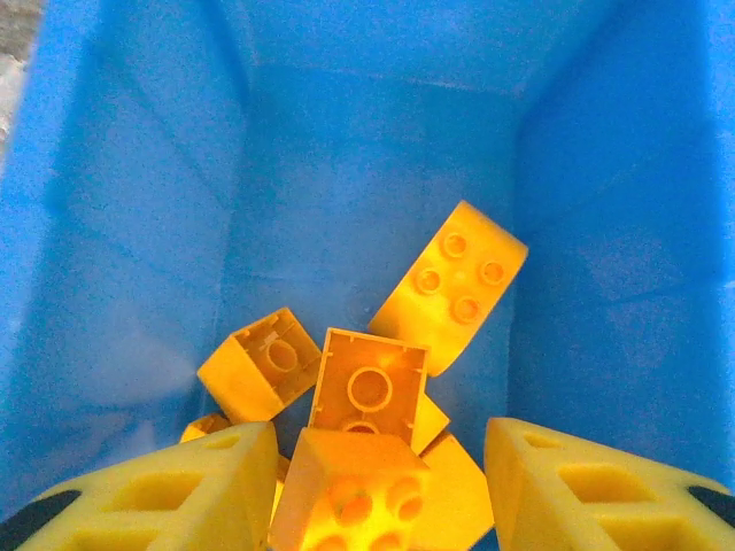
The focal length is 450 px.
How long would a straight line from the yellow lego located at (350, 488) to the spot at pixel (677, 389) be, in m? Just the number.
0.076

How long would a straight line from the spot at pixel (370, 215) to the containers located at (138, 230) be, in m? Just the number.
0.104

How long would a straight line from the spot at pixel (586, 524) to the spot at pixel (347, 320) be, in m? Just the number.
0.141

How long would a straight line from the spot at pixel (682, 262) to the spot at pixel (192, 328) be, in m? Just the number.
0.150

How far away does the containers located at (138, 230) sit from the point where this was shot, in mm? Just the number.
116

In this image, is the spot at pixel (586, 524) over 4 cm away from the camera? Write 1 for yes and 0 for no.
1

